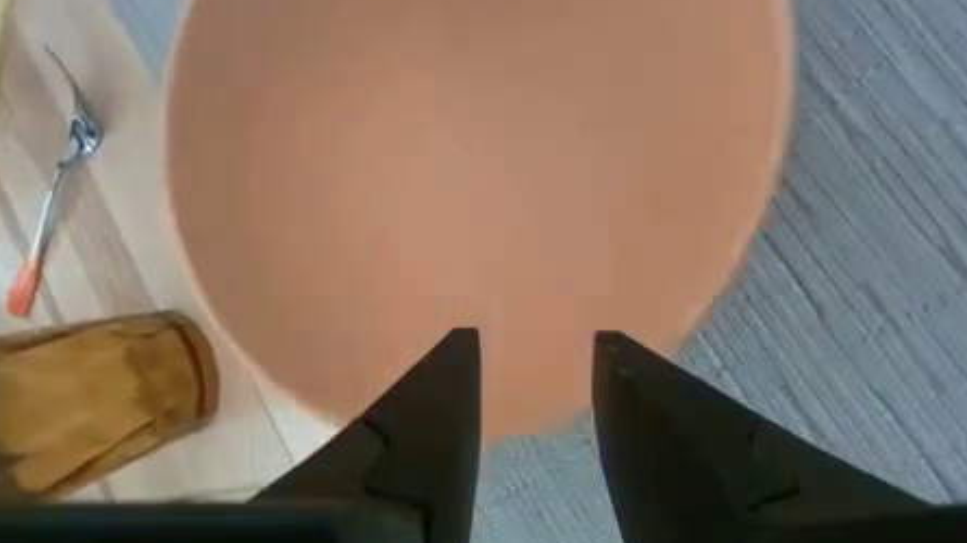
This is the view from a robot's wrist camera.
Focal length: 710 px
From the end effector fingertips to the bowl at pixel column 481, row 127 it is 12.6 cm.
